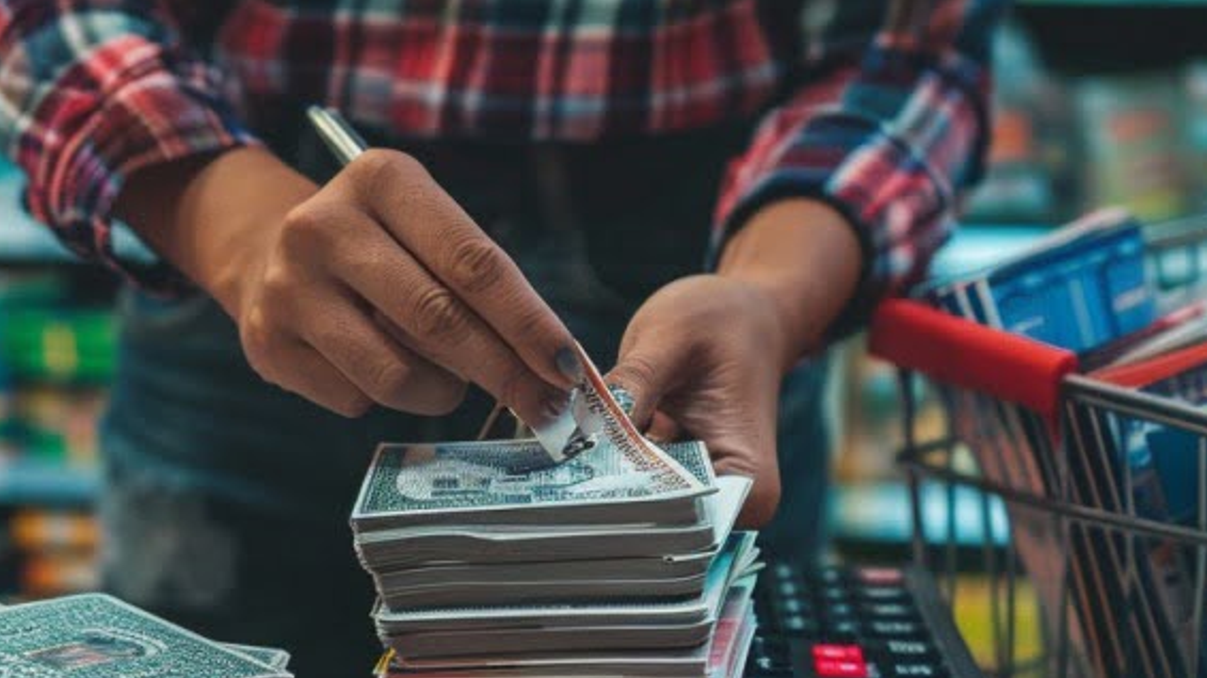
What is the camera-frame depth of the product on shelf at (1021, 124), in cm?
259.6
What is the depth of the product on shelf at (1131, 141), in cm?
256.4
